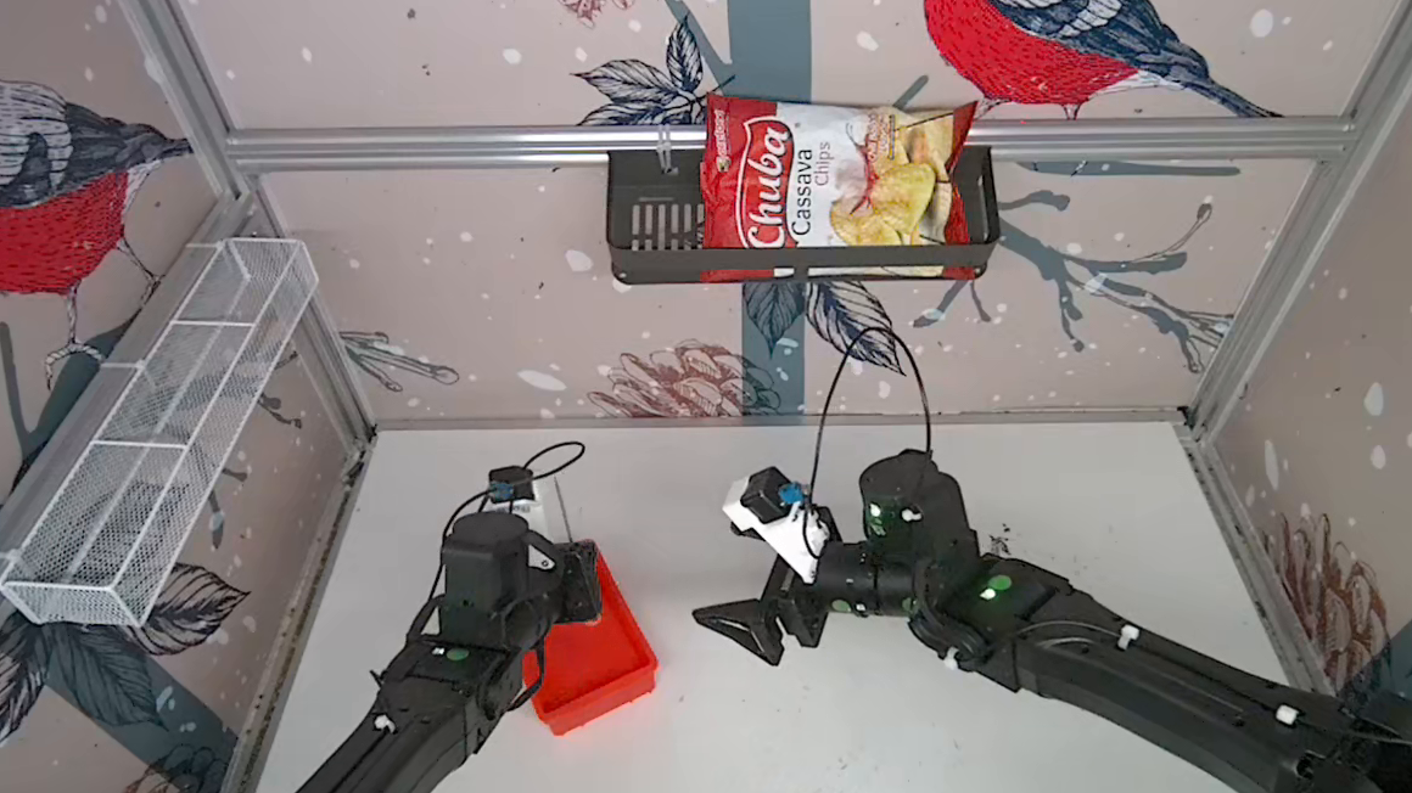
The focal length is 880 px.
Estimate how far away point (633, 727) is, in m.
0.955
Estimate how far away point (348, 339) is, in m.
1.167
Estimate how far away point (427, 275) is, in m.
1.093
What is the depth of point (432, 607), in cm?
67.1
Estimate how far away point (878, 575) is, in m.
0.669
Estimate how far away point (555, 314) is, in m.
1.154
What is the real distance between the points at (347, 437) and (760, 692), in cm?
70.9
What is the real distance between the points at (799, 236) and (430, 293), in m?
0.496
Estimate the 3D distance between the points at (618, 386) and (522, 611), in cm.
57.3
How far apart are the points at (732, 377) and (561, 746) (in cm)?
54.7
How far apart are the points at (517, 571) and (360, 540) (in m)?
0.540
